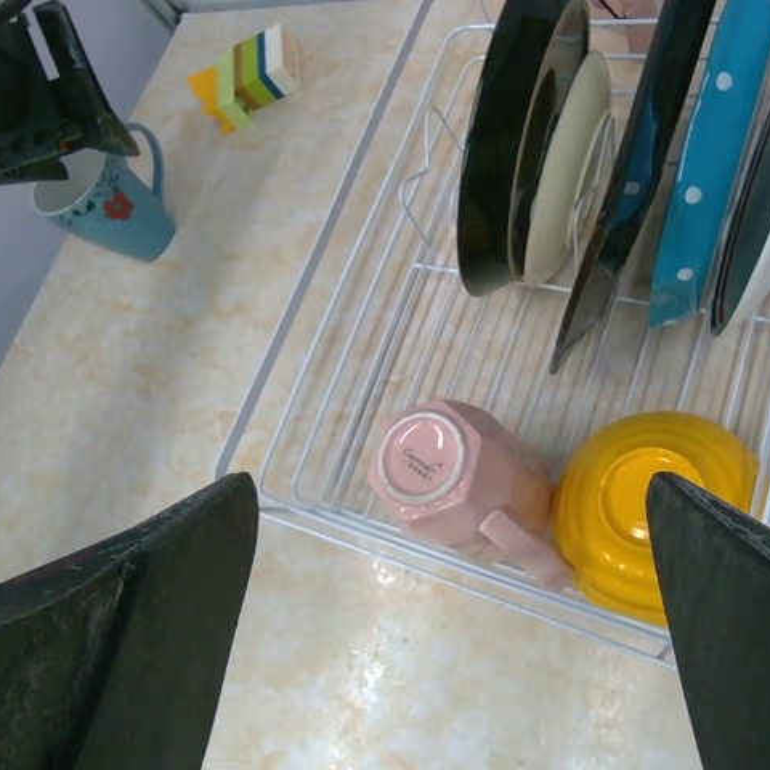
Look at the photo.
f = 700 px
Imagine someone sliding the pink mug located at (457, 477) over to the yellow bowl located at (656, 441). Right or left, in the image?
Right.
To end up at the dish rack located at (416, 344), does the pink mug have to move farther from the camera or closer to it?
Farther.
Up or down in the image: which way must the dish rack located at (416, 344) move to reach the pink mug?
Down.
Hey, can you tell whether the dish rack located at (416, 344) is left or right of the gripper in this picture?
Left.
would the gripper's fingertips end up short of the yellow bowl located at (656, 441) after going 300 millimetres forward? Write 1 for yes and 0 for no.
0
